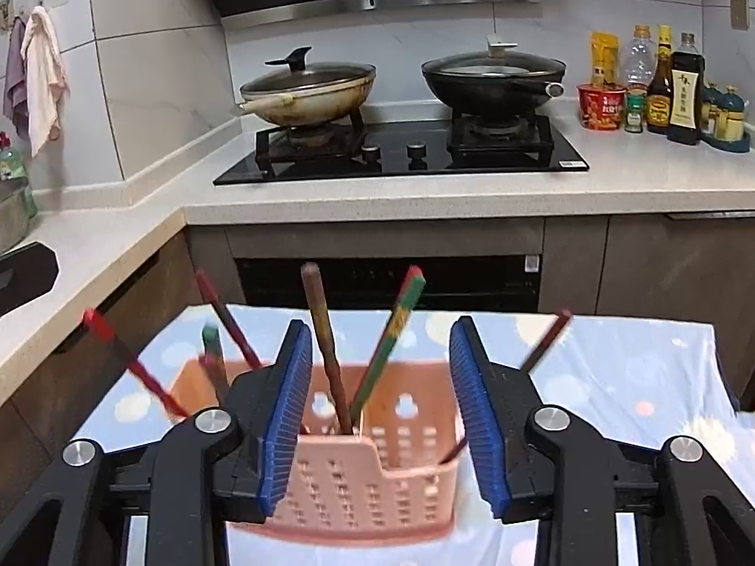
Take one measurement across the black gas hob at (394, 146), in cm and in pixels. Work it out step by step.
True span: about 70.4 cm
Endpoints: (254, 151), (567, 140)
Apparent span = sqrt((567 - 254)^2 + (151 - 140)^2) = 313 px
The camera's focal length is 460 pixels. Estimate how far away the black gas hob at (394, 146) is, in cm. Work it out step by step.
Distance = focal length * true span / apparent span = 460 * 70.4 / 313 = 103.5 cm
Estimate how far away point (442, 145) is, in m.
0.997
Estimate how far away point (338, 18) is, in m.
1.192
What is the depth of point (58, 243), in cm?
72.0
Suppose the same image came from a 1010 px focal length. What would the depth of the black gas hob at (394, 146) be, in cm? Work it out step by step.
Distance = focal length * true span / apparent span = 1010 * 70.4 / 313 = 227.2 cm
